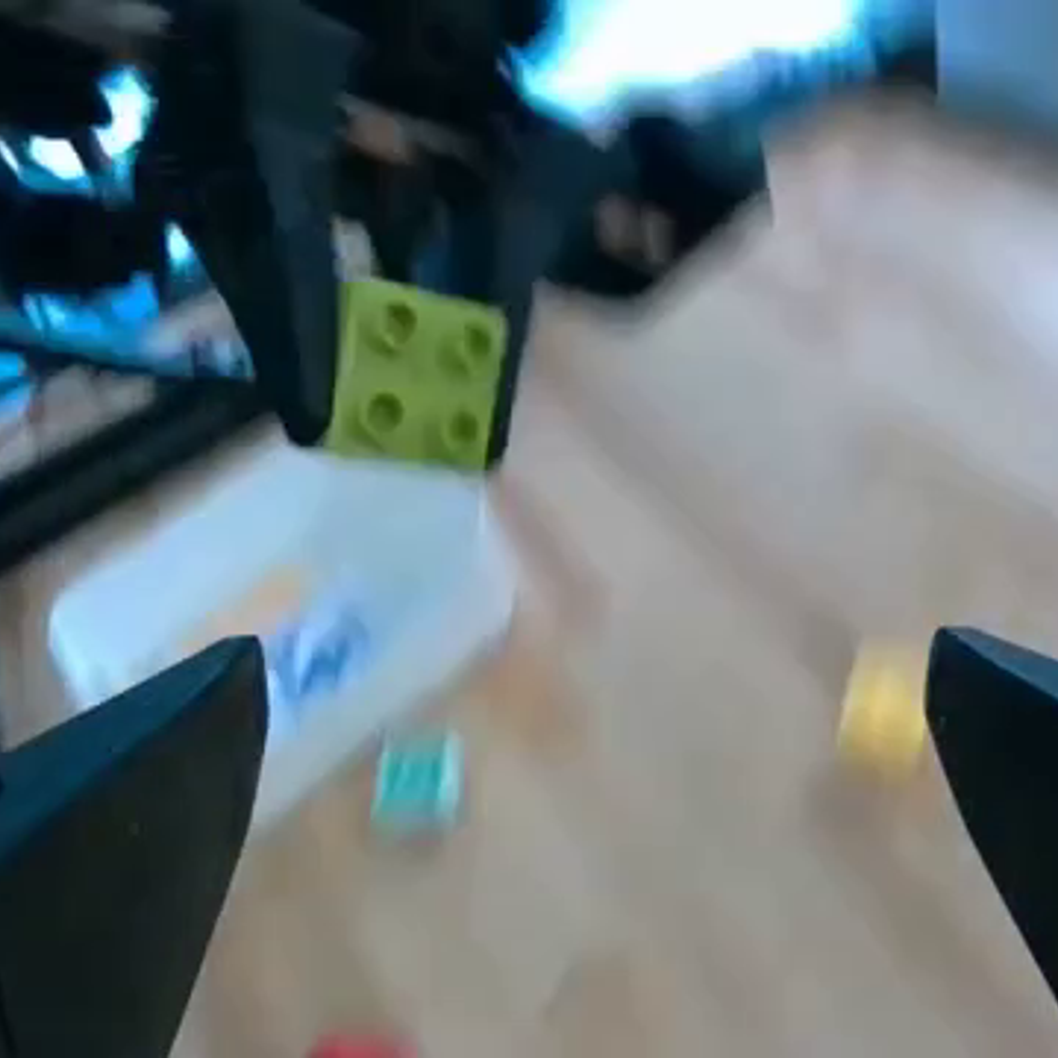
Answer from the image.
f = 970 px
Question: gripper aperture needed for the lime green brick @ 421,339? [cm] Return JSON.
Answer: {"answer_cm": 3}

